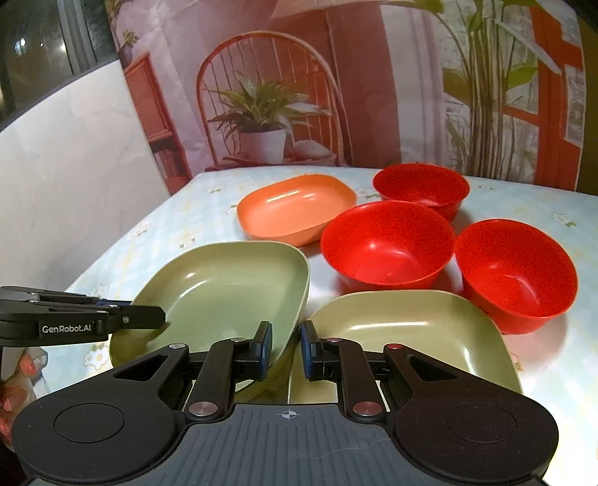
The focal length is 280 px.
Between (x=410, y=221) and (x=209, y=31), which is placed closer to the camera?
(x=410, y=221)

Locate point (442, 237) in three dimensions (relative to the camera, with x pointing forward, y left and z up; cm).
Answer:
(22.0, -13.7, 2.1)

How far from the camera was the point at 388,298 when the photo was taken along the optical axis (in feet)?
0.613

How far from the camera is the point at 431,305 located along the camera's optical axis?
0.185 metres

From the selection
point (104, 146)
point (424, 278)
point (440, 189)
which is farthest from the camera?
point (104, 146)

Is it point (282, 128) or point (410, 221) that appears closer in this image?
point (410, 221)

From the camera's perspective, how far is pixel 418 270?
0.806ft

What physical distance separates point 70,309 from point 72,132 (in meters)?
1.098

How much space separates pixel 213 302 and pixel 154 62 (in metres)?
0.834

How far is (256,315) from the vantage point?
0.596ft

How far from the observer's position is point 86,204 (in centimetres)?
91.8

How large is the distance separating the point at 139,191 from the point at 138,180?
48 millimetres

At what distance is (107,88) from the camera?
0.778 m

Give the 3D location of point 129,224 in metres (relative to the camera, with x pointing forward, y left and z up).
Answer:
(1.077, 0.693, 0.161)

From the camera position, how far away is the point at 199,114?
0.697 meters

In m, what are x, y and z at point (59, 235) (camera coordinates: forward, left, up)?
(0.875, 0.954, 0.106)

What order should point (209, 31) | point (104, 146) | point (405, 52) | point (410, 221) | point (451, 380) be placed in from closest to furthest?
point (451, 380) < point (410, 221) < point (405, 52) < point (209, 31) < point (104, 146)

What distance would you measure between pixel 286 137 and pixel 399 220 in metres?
0.451

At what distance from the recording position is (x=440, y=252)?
0.711 ft

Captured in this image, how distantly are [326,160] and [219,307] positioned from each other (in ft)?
1.697

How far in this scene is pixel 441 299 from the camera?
7.14 inches

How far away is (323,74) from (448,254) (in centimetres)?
46.8

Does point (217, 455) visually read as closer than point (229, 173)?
Yes
